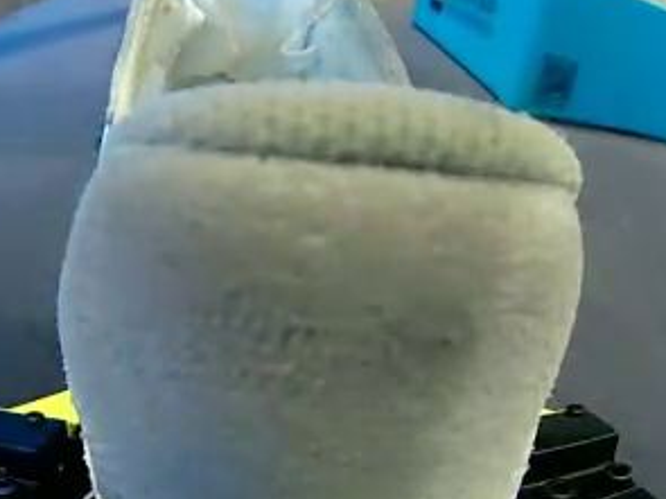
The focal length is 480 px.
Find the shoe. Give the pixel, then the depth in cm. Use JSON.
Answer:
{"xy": [323, 357], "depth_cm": 5.5}

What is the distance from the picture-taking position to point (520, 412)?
6.3 cm

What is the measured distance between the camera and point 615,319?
7.94 inches

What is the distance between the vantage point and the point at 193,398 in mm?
55

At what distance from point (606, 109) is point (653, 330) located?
29.2cm

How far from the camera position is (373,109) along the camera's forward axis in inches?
2.11

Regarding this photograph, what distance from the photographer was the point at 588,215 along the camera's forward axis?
27.5 centimetres

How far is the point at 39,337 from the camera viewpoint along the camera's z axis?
14.9 centimetres

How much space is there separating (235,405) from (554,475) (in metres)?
0.07

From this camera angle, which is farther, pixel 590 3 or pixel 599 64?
pixel 599 64

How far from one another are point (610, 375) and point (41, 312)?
23.2cm

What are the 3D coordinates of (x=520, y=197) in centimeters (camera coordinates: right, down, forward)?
(2.4, -0.6, 5.7)

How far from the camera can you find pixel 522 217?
0.186ft

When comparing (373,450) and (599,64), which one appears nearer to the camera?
(373,450)

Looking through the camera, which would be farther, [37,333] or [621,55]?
[621,55]

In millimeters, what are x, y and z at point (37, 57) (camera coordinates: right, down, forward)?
(-299, -193, 387)

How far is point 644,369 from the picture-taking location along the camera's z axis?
0.18m

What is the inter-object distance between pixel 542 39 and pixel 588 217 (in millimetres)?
181
